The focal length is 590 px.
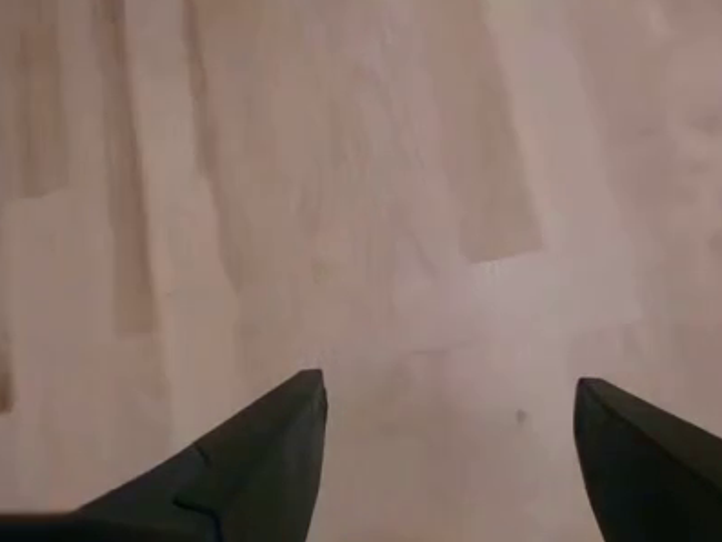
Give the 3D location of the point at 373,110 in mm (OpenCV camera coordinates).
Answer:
(9, -100, 374)

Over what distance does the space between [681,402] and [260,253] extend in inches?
10.12

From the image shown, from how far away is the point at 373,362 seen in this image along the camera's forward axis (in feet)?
1.113

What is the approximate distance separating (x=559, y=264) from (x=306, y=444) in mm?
282

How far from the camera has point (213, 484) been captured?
2.51 inches

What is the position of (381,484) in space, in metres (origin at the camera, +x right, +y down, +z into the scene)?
(0.012, 0.119, 0.323)

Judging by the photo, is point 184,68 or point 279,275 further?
point 184,68

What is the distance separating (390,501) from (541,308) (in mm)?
138

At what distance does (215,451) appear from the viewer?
0.072 m

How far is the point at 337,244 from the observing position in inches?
14.09

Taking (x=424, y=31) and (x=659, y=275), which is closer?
(x=659, y=275)

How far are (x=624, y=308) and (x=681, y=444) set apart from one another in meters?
0.278

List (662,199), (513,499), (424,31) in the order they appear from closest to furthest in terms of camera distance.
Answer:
(513,499) < (662,199) < (424,31)

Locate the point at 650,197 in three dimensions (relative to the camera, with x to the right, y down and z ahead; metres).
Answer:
(0.173, -0.044, 0.342)

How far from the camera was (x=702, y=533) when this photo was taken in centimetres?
6.6

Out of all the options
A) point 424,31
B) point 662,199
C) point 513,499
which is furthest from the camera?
point 424,31

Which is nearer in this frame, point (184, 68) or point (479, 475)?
point (479, 475)

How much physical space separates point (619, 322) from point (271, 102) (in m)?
0.251

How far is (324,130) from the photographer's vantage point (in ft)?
1.232

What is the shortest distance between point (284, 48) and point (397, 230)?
0.143 metres

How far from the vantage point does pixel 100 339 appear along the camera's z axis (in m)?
0.362

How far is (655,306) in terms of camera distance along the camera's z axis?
327mm

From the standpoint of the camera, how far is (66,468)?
346 millimetres
